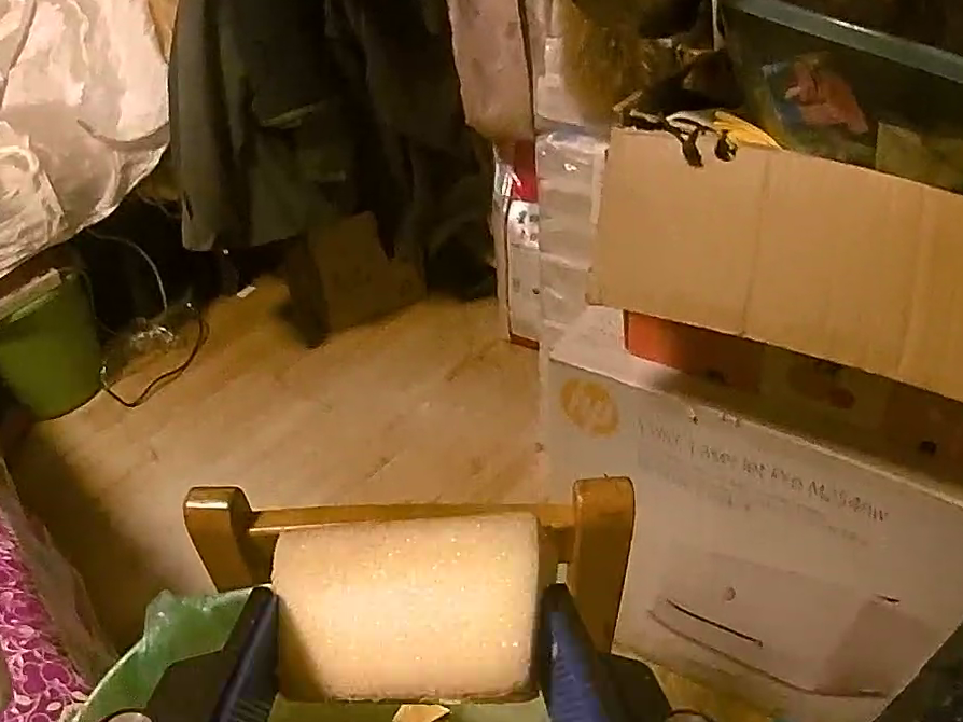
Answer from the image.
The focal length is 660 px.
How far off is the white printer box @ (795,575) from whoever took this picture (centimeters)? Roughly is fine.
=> In this image, the depth of the white printer box @ (795,575) is roughly 56 cm.
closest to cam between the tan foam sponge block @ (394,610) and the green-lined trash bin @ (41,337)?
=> Looking at the tan foam sponge block @ (394,610) and the green-lined trash bin @ (41,337), the camera sits closer to the tan foam sponge block.
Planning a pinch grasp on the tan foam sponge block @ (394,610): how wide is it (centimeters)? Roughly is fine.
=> To grasp the tan foam sponge block @ (394,610), the gripper must open about 5 cm.
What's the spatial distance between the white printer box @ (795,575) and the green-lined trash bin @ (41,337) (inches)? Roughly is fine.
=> As the crow flies, the white printer box @ (795,575) to the green-lined trash bin @ (41,337) is 57 in.
